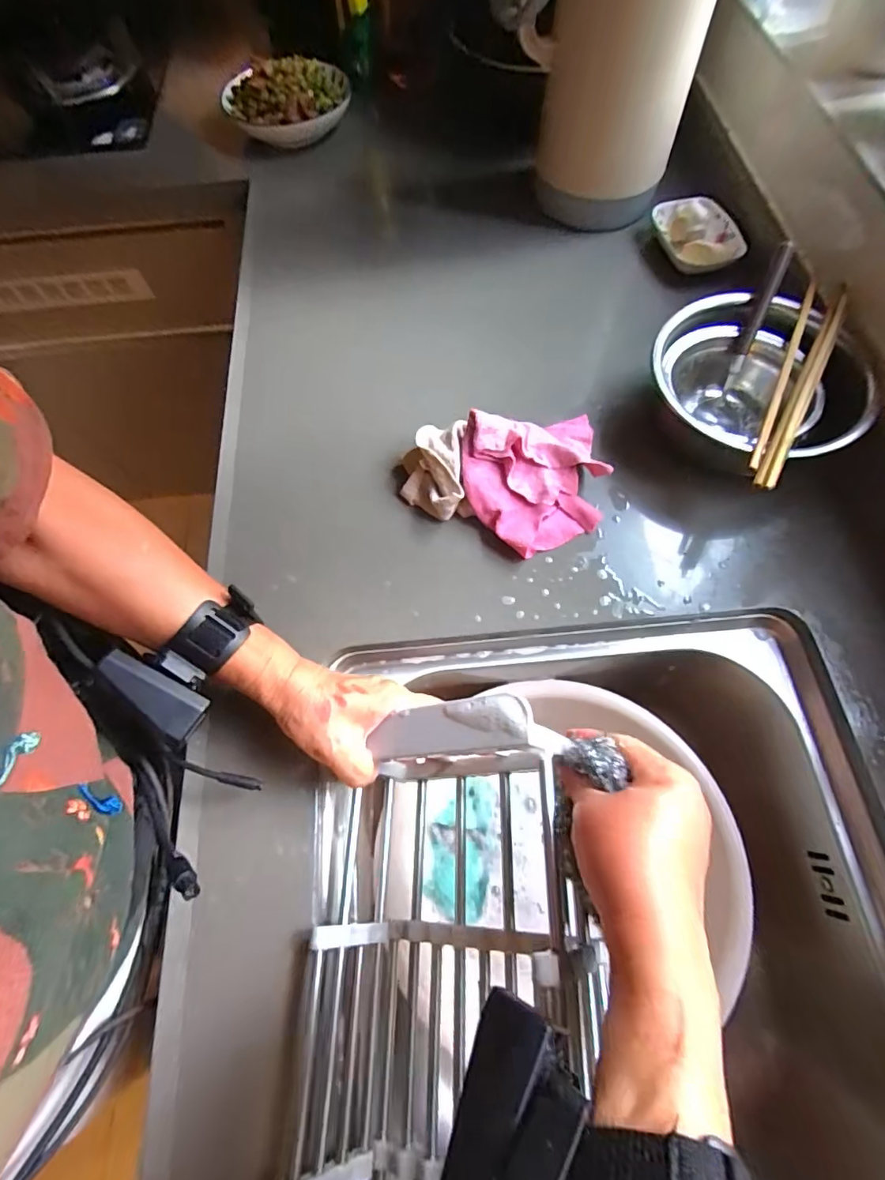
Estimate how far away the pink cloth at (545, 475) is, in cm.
44.3
